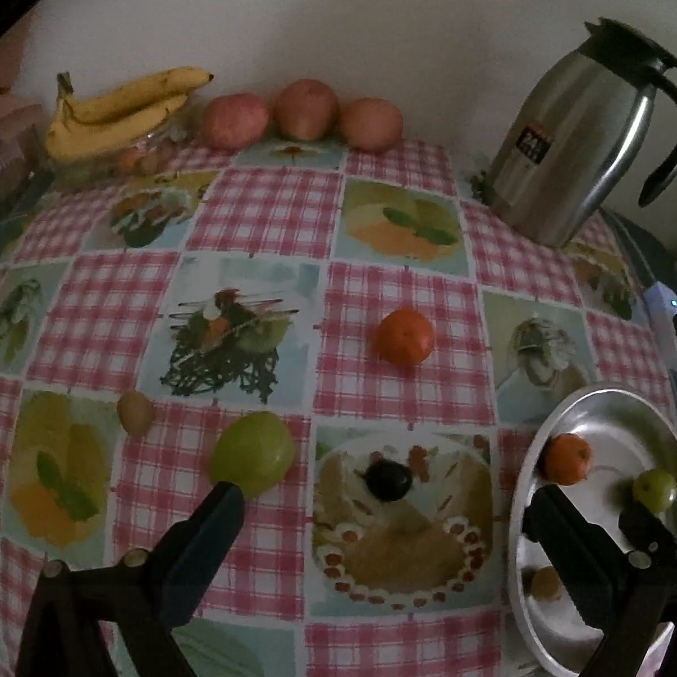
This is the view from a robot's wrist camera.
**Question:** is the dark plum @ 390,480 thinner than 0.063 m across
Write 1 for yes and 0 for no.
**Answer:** 1

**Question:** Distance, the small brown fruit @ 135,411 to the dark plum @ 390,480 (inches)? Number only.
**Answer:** 6

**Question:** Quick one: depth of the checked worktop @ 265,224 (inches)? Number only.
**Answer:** 10

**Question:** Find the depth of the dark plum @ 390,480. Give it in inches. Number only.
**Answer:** 7

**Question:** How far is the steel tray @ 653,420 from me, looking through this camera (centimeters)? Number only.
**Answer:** 24

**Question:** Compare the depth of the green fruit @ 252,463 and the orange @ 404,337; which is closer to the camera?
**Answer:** green fruit

